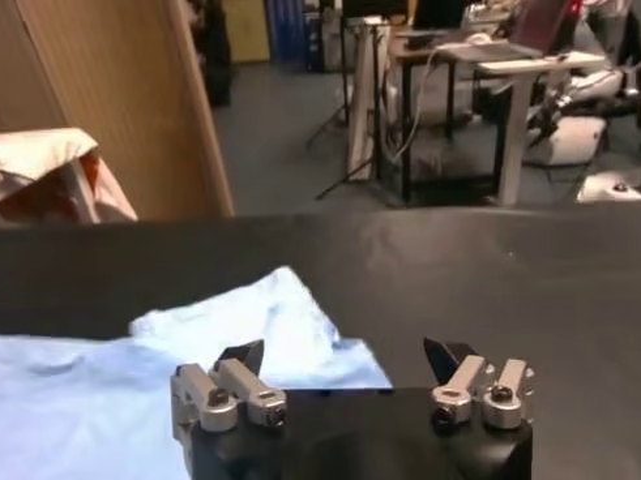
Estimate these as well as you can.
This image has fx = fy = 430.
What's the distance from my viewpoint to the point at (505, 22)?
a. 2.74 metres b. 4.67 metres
a

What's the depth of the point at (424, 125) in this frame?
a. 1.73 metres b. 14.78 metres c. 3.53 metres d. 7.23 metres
c

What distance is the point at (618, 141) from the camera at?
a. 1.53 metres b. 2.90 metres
b

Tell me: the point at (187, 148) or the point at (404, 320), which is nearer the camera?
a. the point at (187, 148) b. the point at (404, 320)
b

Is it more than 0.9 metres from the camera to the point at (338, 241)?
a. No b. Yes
a

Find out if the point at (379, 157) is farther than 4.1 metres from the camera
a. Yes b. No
b

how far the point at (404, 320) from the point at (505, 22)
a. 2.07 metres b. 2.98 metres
b

